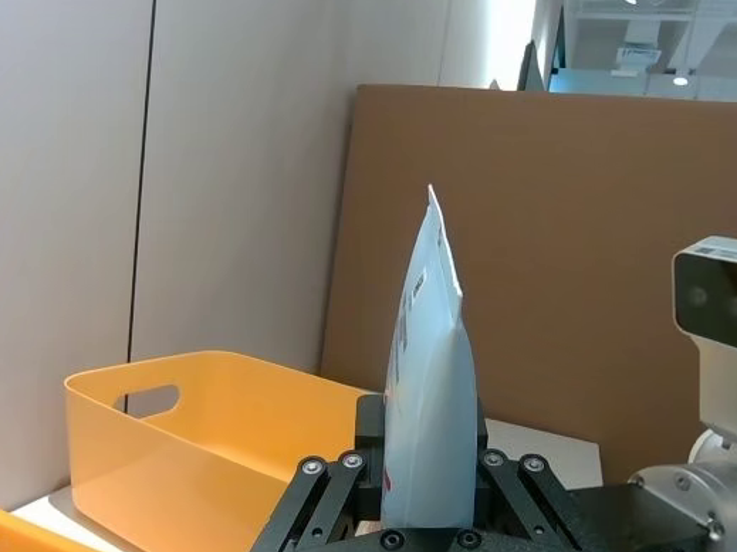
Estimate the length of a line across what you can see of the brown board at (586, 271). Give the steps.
Physical size ≈ 50.9 cm
Endpoints: (576, 435), (598, 97)
Apparent size = √((598 − 576)² + (435 − 97)²) = 339 px
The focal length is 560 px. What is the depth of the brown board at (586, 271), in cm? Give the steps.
Distance from the camera = focal length × physical size ÷ apparent size = 560 × 50.9 ÷ 339 = 84.1 cm
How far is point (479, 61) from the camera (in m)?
1.793
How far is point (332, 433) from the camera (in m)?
0.579
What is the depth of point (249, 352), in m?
0.799
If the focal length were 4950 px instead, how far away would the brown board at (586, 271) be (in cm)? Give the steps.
Distance from the camera = focal length × physical size ÷ apparent size = 4950 × 50.9 ÷ 339 = 743.2 cm
